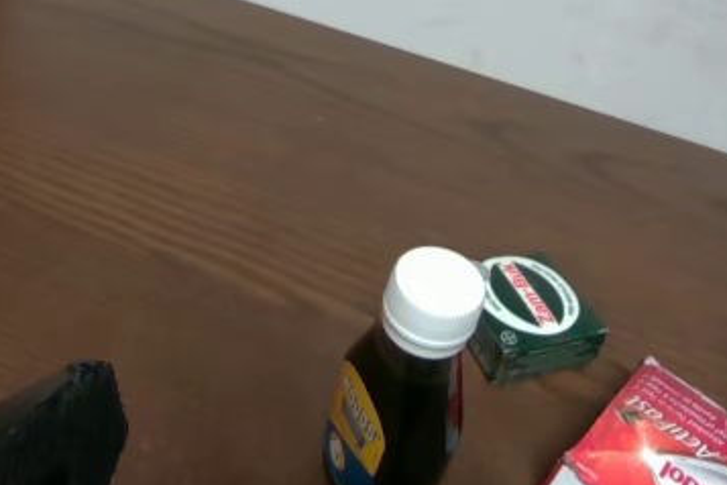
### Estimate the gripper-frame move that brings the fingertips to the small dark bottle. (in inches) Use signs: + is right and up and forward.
(-0.3, -3.5, 3.2)

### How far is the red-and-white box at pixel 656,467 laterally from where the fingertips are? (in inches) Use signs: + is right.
3.6

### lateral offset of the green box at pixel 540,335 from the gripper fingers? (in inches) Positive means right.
2.3

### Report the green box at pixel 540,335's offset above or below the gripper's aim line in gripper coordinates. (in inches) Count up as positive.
-5.6

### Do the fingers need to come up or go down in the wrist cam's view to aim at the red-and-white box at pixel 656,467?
down

